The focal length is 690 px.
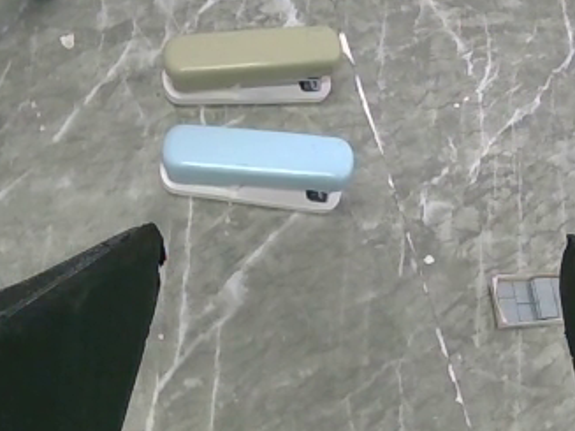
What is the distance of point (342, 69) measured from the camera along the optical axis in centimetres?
46.8

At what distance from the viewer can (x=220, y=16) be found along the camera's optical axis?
0.462 metres

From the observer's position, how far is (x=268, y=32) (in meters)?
0.409

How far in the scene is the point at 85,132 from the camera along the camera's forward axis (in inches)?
16.22

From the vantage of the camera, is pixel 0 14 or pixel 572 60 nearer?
pixel 0 14

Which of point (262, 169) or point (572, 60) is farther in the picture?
point (572, 60)

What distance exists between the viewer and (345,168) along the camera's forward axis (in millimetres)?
382

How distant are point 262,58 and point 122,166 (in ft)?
0.332

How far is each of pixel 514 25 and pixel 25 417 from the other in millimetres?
502

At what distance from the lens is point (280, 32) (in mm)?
410

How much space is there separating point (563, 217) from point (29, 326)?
0.425 m

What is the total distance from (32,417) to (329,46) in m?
0.337

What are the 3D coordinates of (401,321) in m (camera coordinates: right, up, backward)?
(0.068, -0.062, -0.409)

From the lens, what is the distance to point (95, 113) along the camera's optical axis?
41.8 centimetres

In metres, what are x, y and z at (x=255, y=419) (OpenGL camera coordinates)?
(-0.015, -0.106, -0.372)

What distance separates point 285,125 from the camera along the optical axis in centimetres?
44.1

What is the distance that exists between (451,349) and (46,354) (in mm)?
334

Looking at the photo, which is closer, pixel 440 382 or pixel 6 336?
pixel 6 336

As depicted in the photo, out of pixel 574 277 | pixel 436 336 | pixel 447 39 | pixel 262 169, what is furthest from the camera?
pixel 447 39

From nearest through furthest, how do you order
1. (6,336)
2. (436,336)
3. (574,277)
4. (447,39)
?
(6,336) < (574,277) < (436,336) < (447,39)

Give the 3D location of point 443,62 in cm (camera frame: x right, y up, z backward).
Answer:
(11.5, 11.2, -48.9)

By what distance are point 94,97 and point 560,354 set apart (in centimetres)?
32.5

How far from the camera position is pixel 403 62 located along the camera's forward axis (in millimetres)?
481
